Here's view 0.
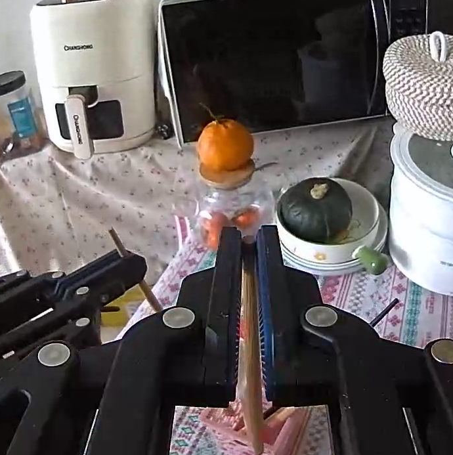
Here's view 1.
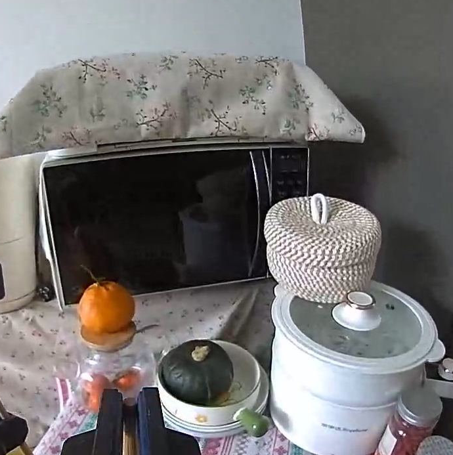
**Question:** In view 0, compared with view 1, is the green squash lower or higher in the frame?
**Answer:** Higher.

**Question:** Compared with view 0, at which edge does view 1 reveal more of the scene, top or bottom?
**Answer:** Top.

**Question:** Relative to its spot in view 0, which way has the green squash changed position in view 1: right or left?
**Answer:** Left.

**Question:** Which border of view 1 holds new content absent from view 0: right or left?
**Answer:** Right.

